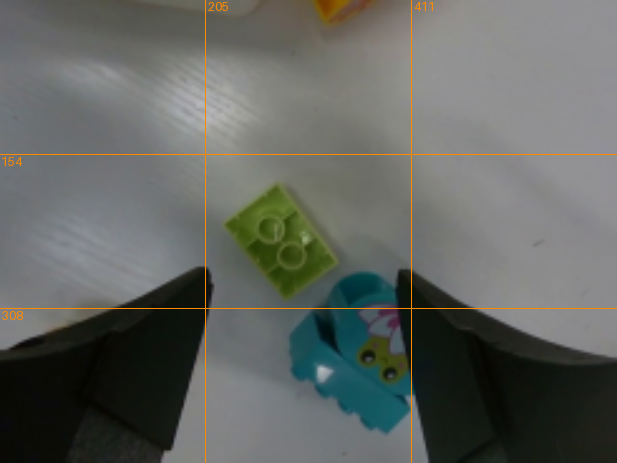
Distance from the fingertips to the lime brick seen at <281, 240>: 1.1in.
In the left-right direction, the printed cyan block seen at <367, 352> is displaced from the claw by 1.2in to the right.
